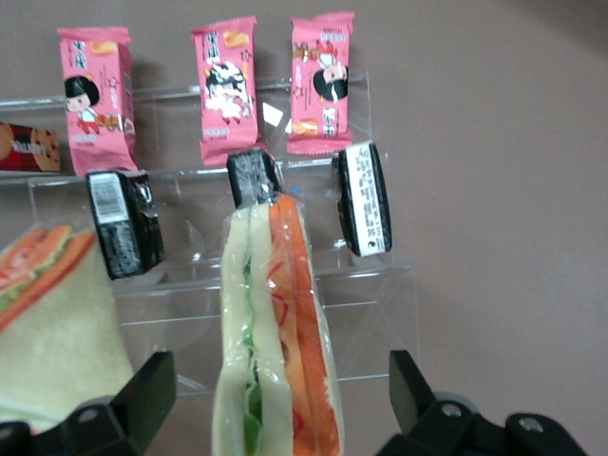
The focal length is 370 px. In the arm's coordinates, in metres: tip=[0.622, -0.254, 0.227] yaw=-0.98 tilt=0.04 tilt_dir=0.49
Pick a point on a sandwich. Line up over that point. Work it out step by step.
Sandwich: pixel (64, 358)
Going straight down, the gripper lands at: (287, 336)
Offset right in the image ≈ -0.113 m
Offset up in the image ≈ -0.012 m
Image right, in the arm's axes = (cos(yaw), sin(yaw)) = (cos(-0.98), sin(-0.98)) = (0.557, -0.830)
Image up, in the arm's axes = (-sin(yaw), cos(yaw)) = (0.830, 0.557)
Move = offset right × image right + offset up × image up = -0.113 × (0.557, -0.830) + (-0.012) × (0.830, 0.557) = (-0.073, 0.087) m
Target = tip + move = (0.622, -0.254) + (-0.073, 0.087) = (0.549, -0.167) m
Length of the move = √((-0.073)² + 0.087²) = 0.114 m
Already lined up (within 0.02 m)? 0.114 ≥ 0.02, so no
